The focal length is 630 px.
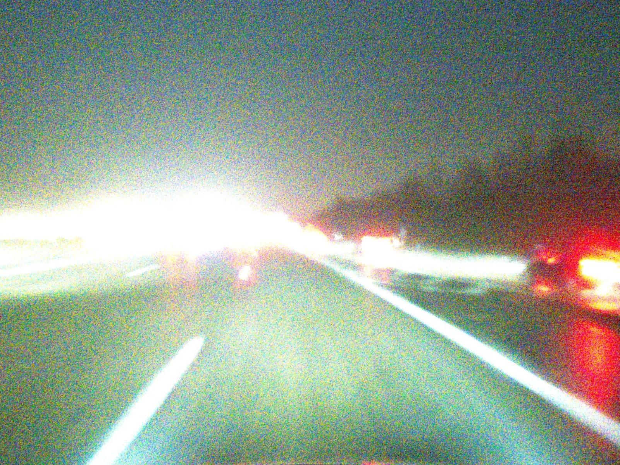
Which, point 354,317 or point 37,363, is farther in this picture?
point 354,317

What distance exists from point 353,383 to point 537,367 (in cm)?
219

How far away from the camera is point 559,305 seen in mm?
13546

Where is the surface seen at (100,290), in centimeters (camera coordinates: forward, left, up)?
(1606, 539, -140)

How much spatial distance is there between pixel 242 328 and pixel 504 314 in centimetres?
517

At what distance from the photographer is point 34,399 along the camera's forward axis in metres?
5.73

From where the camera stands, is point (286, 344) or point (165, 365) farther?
point (286, 344)

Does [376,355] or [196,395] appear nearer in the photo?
[196,395]

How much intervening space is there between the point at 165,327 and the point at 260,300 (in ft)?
13.0

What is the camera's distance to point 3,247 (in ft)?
76.4

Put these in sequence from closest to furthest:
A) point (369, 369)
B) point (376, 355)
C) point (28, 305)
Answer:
point (369, 369) < point (376, 355) < point (28, 305)

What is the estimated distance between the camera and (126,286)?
16.6m

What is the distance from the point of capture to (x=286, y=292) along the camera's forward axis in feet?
50.6

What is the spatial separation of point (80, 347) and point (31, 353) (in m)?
0.60

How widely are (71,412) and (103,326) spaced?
4797mm

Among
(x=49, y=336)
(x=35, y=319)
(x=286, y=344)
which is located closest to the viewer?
(x=286, y=344)

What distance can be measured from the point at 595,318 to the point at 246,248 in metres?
43.4

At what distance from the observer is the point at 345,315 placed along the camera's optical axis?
11.4 meters

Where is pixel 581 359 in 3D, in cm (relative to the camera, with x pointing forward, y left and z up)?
(772, -334, -149)

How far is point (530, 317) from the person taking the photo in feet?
38.2

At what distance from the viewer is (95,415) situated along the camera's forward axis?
526cm

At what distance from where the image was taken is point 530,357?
7313mm

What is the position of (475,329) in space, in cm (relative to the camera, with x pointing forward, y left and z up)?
(942, -249, -140)
